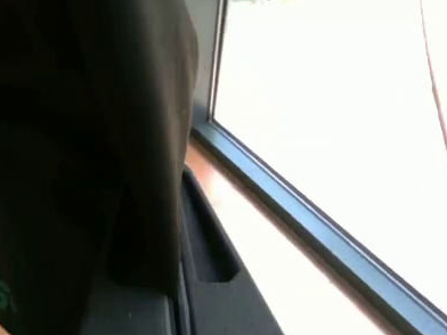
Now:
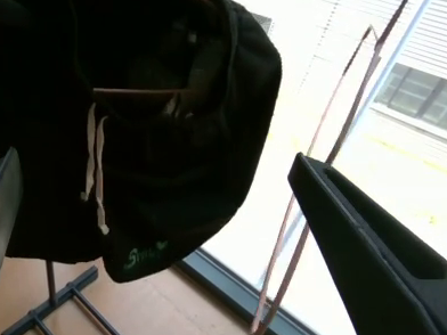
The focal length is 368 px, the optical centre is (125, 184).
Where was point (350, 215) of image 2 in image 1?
on the gripper
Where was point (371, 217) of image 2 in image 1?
on the gripper
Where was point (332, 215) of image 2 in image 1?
on the gripper
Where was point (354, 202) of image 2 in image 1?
on the gripper
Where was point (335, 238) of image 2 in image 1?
on the gripper
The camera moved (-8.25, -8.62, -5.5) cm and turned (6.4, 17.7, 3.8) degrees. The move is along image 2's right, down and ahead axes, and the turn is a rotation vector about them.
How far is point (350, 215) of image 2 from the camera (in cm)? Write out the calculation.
Same point in image 1: it moves with the camera, so can't triangulate
Estimated depth ≈ 9.7 cm
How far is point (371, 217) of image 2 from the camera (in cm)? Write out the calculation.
Same point in image 1: it moves with the camera, so can't triangulate
Estimated depth ≈ 10.1 cm
